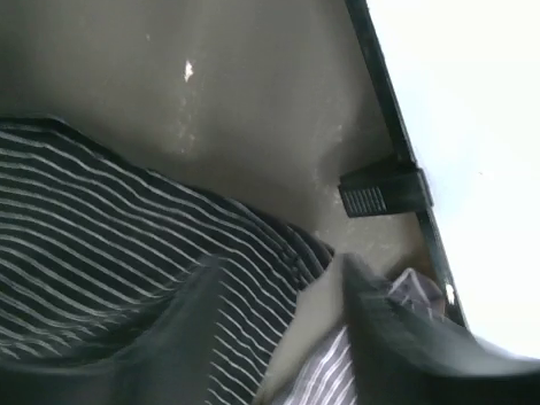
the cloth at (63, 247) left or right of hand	left
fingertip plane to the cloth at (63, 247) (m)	0.018
